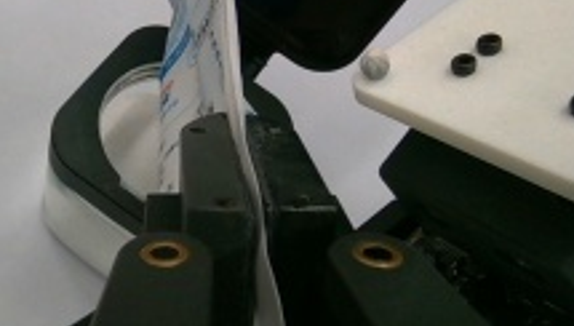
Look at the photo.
Let me know whether the small black-rimmed container at pixel (110,148) is farther from the camera than 10cm. Yes.
Given the spot at pixel (471,102) and the spot at pixel (214,196), return the one farther from the camera. Reply in plain English. The spot at pixel (471,102) is deeper.
distance camera the spot at pixel (457,20)
Reply in plain English. The depth is 12.1cm.
Depth of the spot at pixel (364,113) from the viewer? Reply in plain English. It's 35.0cm away.
Please give distance of the small black-rimmed container at pixel (110,148) from the spot at pixel (214,196). Reply in plain English. They're about 11.3cm apart.
What's the length of the vector from the spot at pixel (100,199) to the spot at pixel (364,113)? Reply in plain English. It comes to 20.1cm.
please estimate depth for the spot at pixel (100,199)
Reply in plain English. About 18.2cm from the camera.
distance camera the spot at pixel (471,177)
Reply in plain English. 12.0cm or so.
